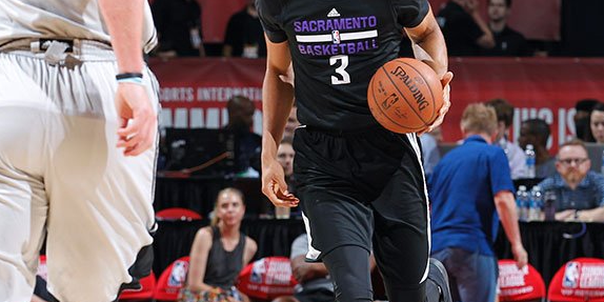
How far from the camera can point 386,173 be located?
10651 mm

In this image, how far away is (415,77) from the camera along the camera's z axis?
10.1 metres

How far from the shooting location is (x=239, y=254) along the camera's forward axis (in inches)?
705

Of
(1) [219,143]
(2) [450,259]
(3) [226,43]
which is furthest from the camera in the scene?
(3) [226,43]

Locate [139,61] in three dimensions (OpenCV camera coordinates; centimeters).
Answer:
(-36, -20, 599)

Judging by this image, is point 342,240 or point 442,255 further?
point 442,255

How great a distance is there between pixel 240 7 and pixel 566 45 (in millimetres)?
4068

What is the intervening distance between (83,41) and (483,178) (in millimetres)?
10512

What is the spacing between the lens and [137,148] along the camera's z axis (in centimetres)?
599

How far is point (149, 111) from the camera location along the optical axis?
19.6ft

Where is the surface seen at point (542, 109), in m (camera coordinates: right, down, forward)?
(2.22, -0.38, 25.01)

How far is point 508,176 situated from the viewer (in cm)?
1680

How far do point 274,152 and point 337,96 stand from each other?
41 centimetres

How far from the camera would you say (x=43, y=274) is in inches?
687

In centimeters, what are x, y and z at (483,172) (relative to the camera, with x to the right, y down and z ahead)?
(112, 13, 1682)

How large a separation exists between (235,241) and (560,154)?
2987 mm

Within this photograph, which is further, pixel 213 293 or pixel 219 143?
pixel 219 143

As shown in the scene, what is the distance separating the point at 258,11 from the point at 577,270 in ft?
22.6

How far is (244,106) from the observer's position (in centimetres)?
2315

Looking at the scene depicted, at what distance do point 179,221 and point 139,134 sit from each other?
1254cm

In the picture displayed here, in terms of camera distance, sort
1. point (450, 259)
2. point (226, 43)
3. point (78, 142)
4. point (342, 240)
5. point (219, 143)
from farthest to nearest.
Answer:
point (226, 43), point (219, 143), point (450, 259), point (342, 240), point (78, 142)

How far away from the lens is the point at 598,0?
1180 inches
